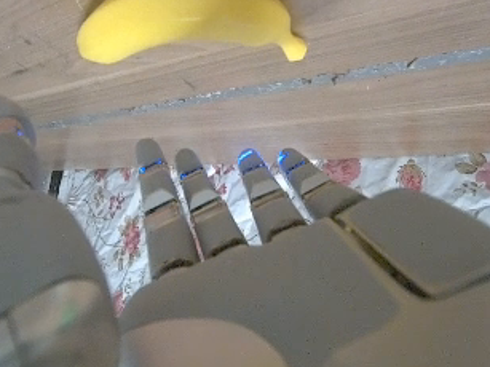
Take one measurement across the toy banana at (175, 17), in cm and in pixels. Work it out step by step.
Physical size ~ 12.4 cm
Edge pixels: (86, 18), (289, 16)
Size in pixels = sqrt((289 - 86)**2 + (18 - 16)**2) = 203 px
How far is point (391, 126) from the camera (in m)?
0.406
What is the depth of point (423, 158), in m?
0.491
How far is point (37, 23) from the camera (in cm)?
27.6
